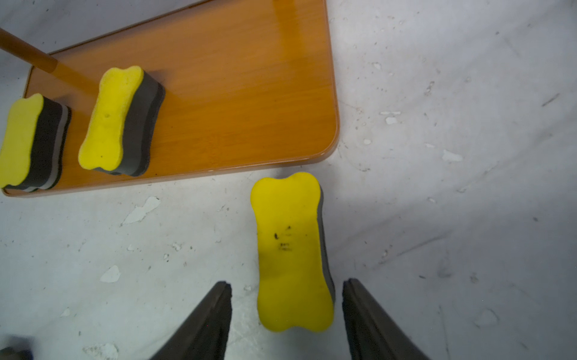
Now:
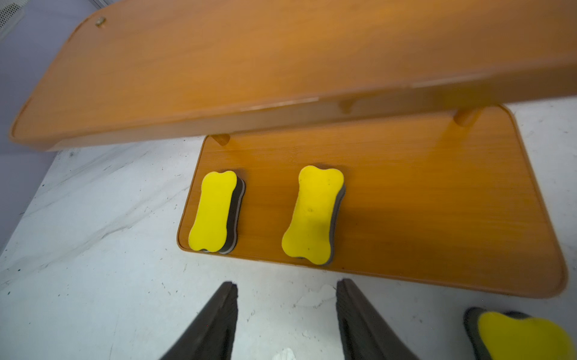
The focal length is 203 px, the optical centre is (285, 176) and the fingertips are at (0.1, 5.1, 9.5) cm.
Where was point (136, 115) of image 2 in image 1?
out of view
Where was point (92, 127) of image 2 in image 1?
out of view
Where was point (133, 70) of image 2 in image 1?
out of view
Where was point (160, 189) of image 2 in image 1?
out of view
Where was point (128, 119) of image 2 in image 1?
out of view
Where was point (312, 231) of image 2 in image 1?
[106, 137]
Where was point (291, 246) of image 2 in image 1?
[86, 158]
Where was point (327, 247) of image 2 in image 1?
[118, 150]
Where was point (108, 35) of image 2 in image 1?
out of view
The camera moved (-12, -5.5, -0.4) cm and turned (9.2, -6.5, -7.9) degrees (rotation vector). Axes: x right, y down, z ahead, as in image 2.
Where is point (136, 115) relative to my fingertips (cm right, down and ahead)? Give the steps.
Match in image 1: out of view, so can't triangulate
Depth by eye ≈ 7.7 cm
Right of the camera = (x - centre x) × depth / focal length = (136 - 285) × 7.7 / 203 = -5.7 cm
Down from the camera = (y - centre y) × depth / focal length = (115 - 176) × 7.7 / 203 = -2.3 cm
From the fingertips = (right, down, depth) - fingertips = (-5.7, -2.3, 7.7) - (0.1, 5.1, 9.5) = (-5.8, -7.4, -1.8) cm
Between the fingers? no
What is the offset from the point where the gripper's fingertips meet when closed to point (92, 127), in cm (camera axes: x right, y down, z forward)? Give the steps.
Match in image 1: out of view, so can't triangulate
Depth by eye ≈ 8.5 cm
Right of the camera ≈ -8.1 cm
Down from the camera ≈ -1.9 cm
From the fingertips = (right, down, depth) - fingertips = (-8.1, -1.9, 8.5) - (0.1, 5.1, 9.5) = (-8.2, -7.0, -1.0) cm
Between the fingers? no
